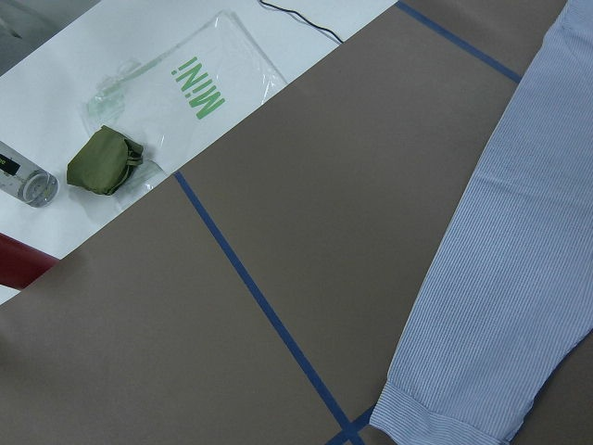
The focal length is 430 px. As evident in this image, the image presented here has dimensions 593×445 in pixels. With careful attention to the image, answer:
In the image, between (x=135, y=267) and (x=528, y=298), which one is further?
(x=135, y=267)

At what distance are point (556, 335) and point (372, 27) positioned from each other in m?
0.462

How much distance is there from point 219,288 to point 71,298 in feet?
0.691

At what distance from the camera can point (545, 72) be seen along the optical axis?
0.507m

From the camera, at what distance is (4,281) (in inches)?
22.72

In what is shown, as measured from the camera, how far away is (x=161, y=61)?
87.3cm

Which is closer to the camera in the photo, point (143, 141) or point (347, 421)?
point (347, 421)

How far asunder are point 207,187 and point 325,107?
0.632 feet

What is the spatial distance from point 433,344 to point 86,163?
2.106 ft

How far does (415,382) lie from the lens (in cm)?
40.8

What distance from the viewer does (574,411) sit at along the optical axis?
1.211 ft

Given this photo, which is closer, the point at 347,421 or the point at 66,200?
the point at 347,421

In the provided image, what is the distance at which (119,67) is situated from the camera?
905 mm

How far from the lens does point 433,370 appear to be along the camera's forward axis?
40.7 centimetres

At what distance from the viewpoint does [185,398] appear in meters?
0.468

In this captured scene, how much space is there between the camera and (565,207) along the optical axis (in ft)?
1.440

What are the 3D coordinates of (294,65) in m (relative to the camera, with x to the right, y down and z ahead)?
(-0.005, -0.286, 0.771)

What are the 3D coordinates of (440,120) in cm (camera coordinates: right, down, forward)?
(17.4, -12.6, 52.2)

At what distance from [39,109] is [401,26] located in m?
0.769

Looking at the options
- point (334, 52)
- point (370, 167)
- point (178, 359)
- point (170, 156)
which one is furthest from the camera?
point (170, 156)

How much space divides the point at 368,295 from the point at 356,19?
0.549 meters

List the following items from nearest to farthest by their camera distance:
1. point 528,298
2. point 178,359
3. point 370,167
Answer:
point 528,298 → point 178,359 → point 370,167

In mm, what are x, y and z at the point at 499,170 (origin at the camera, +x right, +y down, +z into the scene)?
(223, -60, 474)
